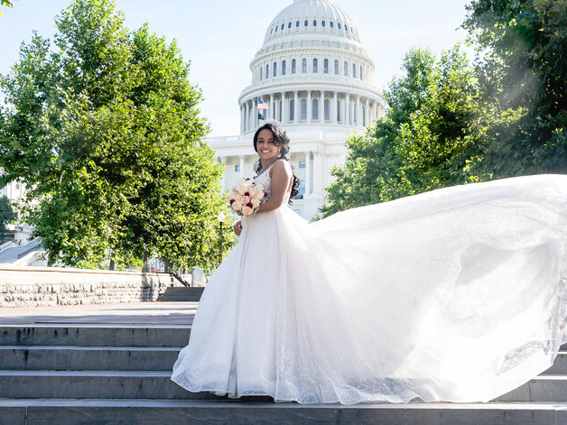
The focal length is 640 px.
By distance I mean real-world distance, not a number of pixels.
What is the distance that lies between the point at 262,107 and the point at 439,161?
35.7 metres

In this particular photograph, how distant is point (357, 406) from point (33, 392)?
104 inches

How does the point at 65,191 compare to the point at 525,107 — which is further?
the point at 65,191

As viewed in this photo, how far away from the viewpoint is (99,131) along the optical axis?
74.6 feet

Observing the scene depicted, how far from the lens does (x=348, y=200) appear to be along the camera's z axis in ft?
135

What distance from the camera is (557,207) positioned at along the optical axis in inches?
194

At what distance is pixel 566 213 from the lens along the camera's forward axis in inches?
193

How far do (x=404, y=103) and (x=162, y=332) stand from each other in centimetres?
3281

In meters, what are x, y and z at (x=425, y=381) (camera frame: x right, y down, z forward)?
(1.04, 1.24, 4.66)

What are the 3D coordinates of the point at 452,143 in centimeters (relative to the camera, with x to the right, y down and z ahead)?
(542, -223, 2033)

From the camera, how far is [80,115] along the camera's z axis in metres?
23.0

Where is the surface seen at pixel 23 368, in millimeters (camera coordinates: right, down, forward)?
(-2329, 1396, 5690)

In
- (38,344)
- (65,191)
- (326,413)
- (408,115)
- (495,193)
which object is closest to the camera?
(326,413)

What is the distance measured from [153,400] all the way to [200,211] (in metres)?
23.9

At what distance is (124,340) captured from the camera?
603 cm

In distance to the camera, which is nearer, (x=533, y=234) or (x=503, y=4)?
(x=533, y=234)

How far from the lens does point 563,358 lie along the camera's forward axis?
5.56m

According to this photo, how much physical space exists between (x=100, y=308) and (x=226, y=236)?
21536 millimetres

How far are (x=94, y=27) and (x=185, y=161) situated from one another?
6619 millimetres

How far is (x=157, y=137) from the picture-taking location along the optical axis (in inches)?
1007

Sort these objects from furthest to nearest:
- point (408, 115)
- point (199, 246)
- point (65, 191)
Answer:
point (408, 115) > point (199, 246) > point (65, 191)

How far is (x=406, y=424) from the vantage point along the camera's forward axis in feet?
14.0
